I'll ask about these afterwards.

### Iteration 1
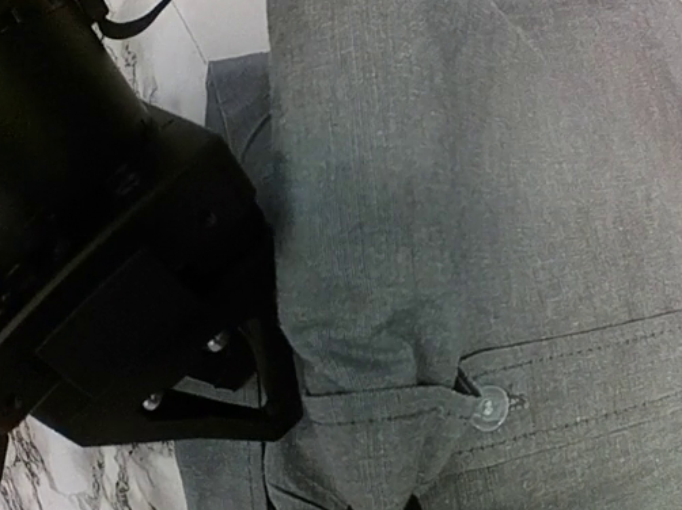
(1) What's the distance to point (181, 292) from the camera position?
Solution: Approximately 3.3 inches

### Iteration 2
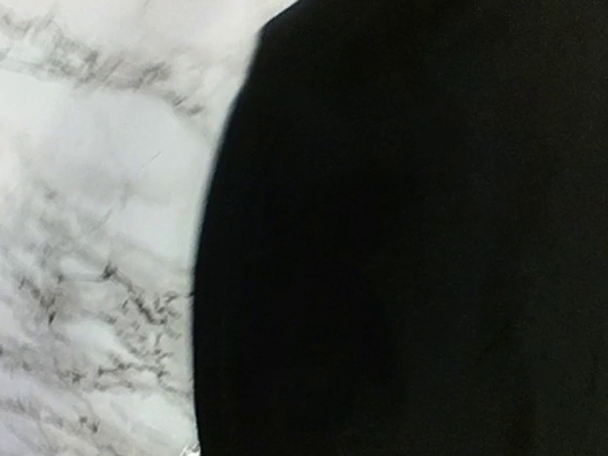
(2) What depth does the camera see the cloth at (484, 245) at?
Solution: Approximately 7.4 inches
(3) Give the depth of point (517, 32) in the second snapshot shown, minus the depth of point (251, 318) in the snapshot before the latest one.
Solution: 3.5 inches

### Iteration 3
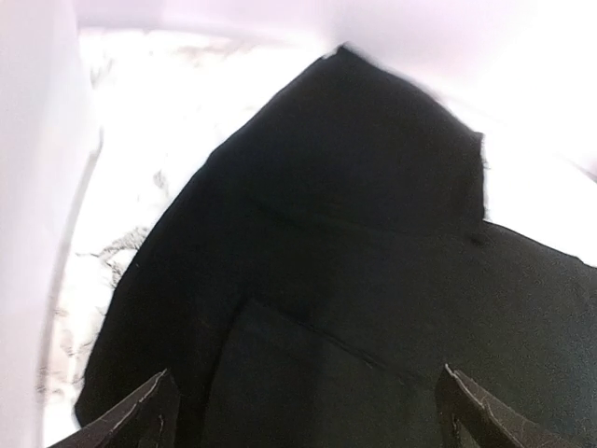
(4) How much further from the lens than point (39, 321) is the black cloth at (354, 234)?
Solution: Approximately 3.5 inches

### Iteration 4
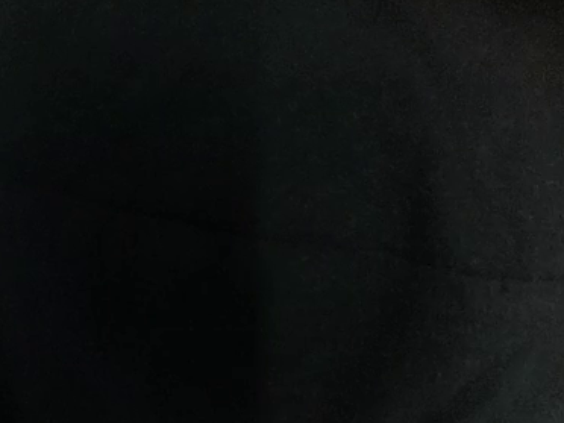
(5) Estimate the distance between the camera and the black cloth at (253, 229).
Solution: Approximately 3.4 inches
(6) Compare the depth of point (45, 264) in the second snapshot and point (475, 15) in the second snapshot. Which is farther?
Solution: Point (475, 15) in the second snapshot

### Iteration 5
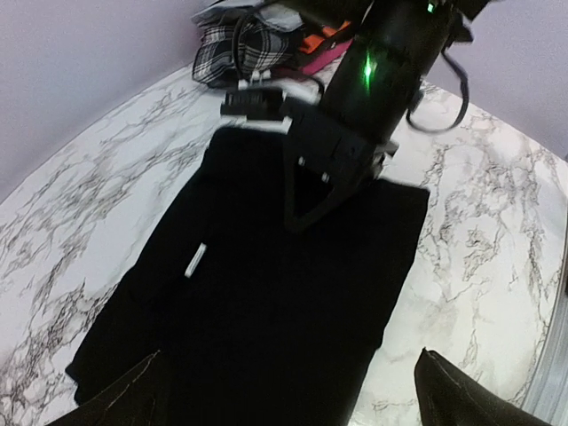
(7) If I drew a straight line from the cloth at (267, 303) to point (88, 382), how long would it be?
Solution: Approximately 7.5 inches
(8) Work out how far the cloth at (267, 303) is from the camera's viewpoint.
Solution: Approximately 9.9 inches
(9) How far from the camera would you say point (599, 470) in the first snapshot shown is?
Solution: Approximately 5.4 inches
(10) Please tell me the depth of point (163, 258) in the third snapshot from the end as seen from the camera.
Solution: Approximately 7.6 inches

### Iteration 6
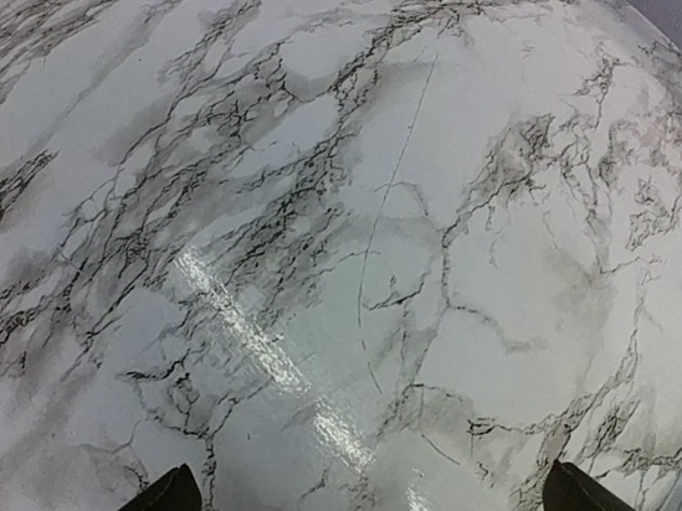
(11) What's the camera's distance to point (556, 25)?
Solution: Approximately 11.5 inches
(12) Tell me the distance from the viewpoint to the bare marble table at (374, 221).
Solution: Approximately 7.9 inches
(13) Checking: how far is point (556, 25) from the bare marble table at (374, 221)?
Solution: Approximately 10.4 inches
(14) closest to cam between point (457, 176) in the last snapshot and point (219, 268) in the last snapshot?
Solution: Point (219, 268) in the last snapshot
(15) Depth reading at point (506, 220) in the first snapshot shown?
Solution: Approximately 6.0 inches
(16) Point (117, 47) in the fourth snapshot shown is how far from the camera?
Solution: Approximately 3.3 inches
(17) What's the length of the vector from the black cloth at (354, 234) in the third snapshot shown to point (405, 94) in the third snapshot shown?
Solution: Approximately 6.5 inches
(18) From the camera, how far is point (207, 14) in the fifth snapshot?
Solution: Approximately 15.2 inches
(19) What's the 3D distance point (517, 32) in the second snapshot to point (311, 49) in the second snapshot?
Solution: Approximately 4.2 inches
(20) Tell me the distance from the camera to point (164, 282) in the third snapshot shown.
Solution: Approximately 7.4 inches
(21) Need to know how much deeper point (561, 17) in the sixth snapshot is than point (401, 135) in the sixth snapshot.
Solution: Approximately 3.1 inches
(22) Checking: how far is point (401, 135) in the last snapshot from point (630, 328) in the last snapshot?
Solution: Approximately 6.7 inches
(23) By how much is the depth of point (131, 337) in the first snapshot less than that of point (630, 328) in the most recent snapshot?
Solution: 4.5 inches
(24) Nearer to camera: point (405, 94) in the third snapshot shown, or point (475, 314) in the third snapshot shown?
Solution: Point (475, 314) in the third snapshot shown
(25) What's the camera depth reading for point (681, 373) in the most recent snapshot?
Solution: Approximately 7.4 inches
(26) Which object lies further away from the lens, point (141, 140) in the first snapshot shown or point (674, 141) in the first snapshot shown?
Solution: Point (674, 141) in the first snapshot shown
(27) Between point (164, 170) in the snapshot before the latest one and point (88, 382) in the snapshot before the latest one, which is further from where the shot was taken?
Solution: Point (164, 170) in the snapshot before the latest one
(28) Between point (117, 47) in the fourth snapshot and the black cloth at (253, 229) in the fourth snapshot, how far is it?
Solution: Approximately 1.6 inches
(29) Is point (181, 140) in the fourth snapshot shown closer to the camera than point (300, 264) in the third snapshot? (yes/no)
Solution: Yes
